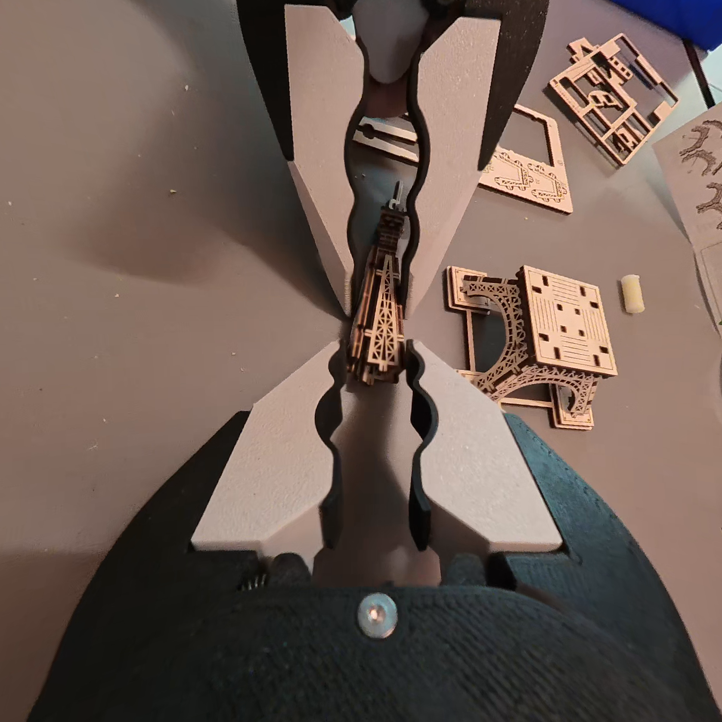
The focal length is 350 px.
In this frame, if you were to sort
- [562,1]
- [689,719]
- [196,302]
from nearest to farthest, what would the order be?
[689,719]
[196,302]
[562,1]

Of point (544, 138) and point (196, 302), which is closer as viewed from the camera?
point (196, 302)

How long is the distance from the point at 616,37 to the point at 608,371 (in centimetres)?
38.9

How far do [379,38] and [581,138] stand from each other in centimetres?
22.9

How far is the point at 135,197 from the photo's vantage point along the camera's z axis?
0.16 m

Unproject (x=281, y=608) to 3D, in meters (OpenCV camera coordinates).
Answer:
(-0.011, 0.036, 0.049)

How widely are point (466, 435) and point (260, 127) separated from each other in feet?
0.63

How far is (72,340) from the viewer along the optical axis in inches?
5.17

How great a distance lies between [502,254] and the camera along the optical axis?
20.9cm

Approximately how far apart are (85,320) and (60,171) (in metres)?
0.07

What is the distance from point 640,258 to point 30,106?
1.173 ft

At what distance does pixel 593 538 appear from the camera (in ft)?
0.20

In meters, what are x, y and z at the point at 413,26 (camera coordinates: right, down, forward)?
(0.020, -0.122, 0.132)

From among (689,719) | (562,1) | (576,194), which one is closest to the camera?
(689,719)

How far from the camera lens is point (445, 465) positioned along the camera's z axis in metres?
0.08

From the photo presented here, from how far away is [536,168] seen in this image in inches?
9.59

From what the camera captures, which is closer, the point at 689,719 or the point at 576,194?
the point at 689,719

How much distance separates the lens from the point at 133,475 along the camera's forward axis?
122 millimetres

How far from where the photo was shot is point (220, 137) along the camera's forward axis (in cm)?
17.9

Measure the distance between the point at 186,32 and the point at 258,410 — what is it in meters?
0.22

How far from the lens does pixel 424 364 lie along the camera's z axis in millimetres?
113

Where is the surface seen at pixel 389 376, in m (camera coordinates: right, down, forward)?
(0.013, 0.008, 0.147)

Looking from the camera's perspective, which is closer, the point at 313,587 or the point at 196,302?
the point at 313,587
